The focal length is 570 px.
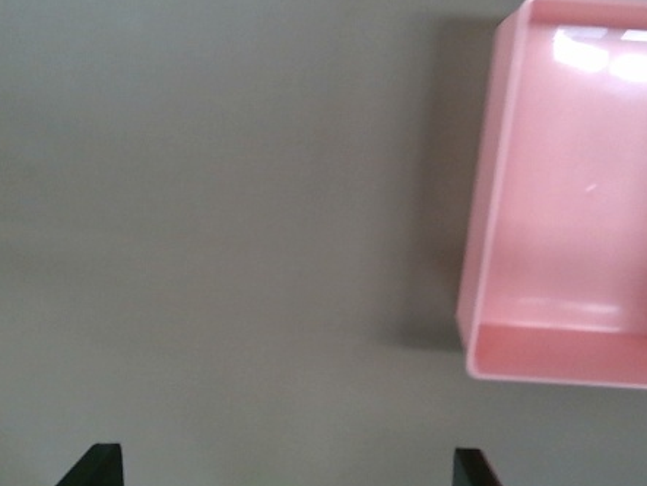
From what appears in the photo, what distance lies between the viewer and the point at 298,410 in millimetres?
633

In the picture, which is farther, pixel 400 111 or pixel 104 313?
pixel 104 313

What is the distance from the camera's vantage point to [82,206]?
570mm

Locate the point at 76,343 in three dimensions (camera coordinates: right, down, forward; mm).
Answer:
(-269, 110, 616)

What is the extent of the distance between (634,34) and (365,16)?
244 mm

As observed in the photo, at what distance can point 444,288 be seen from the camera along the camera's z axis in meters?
0.585

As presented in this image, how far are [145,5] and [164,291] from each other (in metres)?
0.278

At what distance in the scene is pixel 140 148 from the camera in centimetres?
55.0

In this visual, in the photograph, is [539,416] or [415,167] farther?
[539,416]

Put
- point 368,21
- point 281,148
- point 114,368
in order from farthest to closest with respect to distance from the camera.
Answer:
1. point 114,368
2. point 281,148
3. point 368,21

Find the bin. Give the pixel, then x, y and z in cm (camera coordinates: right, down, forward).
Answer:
(488, 235), at (13.9, -0.6, 47.6)

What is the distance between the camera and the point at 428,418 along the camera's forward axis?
2.074 feet

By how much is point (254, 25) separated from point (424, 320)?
33.6 centimetres

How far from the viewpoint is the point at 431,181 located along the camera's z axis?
553 mm

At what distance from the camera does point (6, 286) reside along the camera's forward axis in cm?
59.8

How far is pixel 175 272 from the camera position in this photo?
1.929 ft

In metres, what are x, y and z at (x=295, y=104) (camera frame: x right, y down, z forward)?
(-0.026, -0.130, 0.535)

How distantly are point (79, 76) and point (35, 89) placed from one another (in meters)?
0.045
